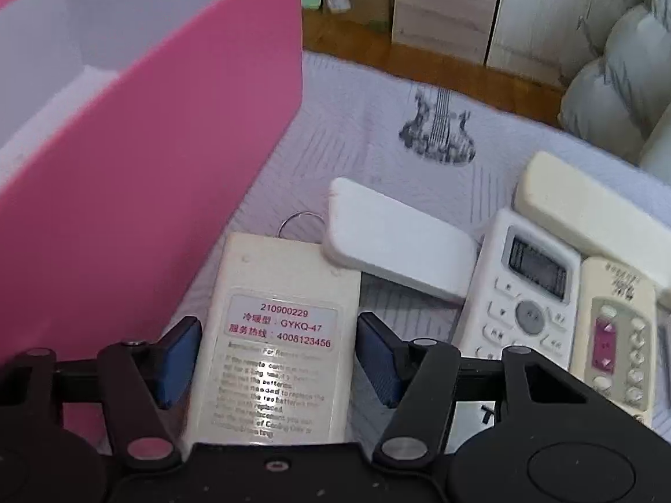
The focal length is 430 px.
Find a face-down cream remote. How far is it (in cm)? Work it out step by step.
Position in the image: (283, 336)
Opposite edges: (203, 338), (352, 359)
Size in the image = √((352 - 203)² + (359 - 338)²) = 150 px
Real size ≈ 4.7 cm
Depth = focal length · real size / size in the image = 430 · 4.7 / 150 = 13.5 cm
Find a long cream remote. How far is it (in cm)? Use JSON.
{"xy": [601, 220], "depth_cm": 19.8}
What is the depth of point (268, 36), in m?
0.203
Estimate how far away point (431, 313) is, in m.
0.172
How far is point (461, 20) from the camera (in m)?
1.603
